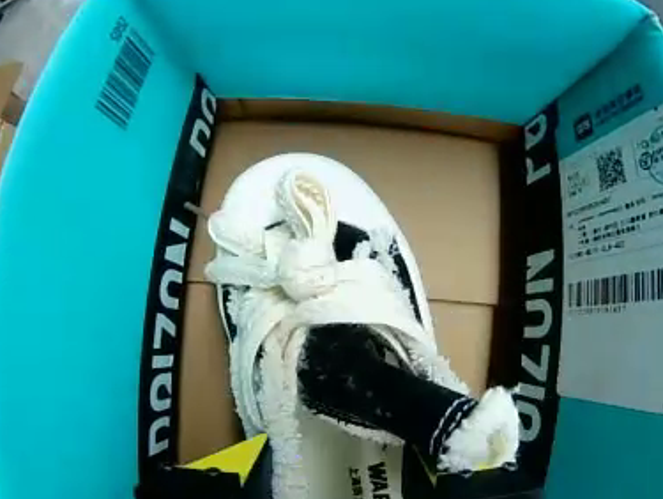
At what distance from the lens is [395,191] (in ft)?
0.721

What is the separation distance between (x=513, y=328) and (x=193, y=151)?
19.6 centimetres

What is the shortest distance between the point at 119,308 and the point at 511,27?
0.660 ft

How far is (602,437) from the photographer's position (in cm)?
10.1

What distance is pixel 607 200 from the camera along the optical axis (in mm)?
122

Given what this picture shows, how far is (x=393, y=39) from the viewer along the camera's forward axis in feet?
0.495

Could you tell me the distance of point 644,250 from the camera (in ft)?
0.329

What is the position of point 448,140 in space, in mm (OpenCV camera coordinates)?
(74, -72, 226)

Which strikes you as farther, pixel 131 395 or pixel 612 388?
pixel 131 395

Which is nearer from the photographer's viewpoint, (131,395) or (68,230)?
(68,230)

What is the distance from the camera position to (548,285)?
0.158m

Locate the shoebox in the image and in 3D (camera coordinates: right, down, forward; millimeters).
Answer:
(55, 276), at (-91, 5, 99)

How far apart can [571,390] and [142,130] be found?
214 mm

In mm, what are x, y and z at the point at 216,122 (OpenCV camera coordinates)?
(-76, -86, 233)

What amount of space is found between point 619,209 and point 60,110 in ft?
0.664

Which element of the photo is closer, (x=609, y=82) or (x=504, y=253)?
(x=609, y=82)

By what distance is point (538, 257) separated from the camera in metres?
0.170

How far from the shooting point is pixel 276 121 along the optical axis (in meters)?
0.232
